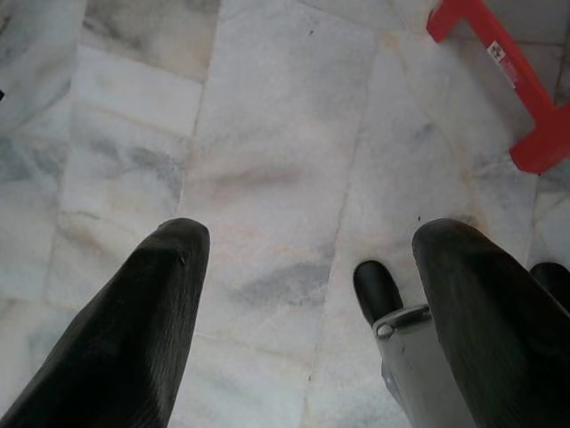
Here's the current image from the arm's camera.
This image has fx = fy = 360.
Camera-to-pixel 98,207 range?
a) 501 millimeters
b) 758 millimeters
Answer: b) 758 millimeters
Work out how far pixel 169,395 is from the camera's viewpoint.
a) 53 millimeters
b) 74 millimeters
c) 37 millimeters
d) 105 millimeters
Answer: b) 74 millimeters
What distance separates the stool located at 525,89 from the camera?
a) 1010 millimeters
b) 3694 millimeters
c) 1931 millimeters
d) 528 millimeters
Answer: d) 528 millimeters
Tell me if pixel 14,166 is nearer to the camera than 500 millimeters.
a) Yes
b) No
Answer: b) No
I'd like the distance from the camera to pixel 76,33.
a) 2587 millimeters
b) 4657 millimeters
c) 798 millimeters
d) 1437 millimeters
Answer: c) 798 millimeters
Pixel 60,18 is how far from the camera?
a) 811 millimeters
b) 1372 millimeters
Answer: a) 811 millimeters
Work out how far pixel 14,166 is from pixel 98,207.
a) 161 millimeters
b) 238 millimeters
Answer: b) 238 millimeters
What's the 3D distance pixel 169,395 to the stool located at 525,89?
a) 326 millimeters
b) 626 millimeters
Answer: b) 626 millimeters
